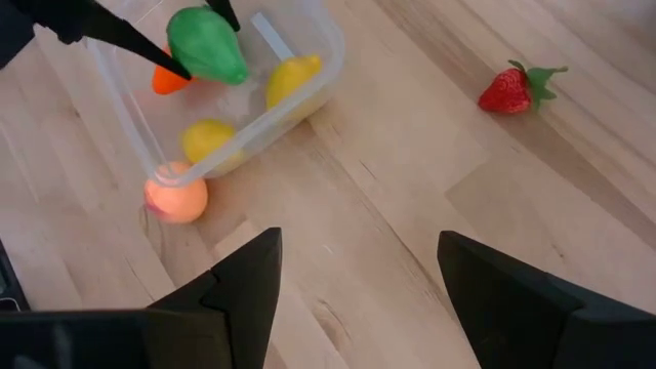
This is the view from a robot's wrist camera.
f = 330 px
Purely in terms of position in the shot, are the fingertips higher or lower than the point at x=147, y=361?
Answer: Higher
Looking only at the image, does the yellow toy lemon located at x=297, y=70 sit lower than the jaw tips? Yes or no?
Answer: No
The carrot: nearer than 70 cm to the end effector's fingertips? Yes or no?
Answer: Yes
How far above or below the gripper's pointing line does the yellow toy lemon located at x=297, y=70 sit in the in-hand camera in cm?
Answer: Up 5.1 cm
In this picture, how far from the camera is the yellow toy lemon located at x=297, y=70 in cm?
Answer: 25.2 cm
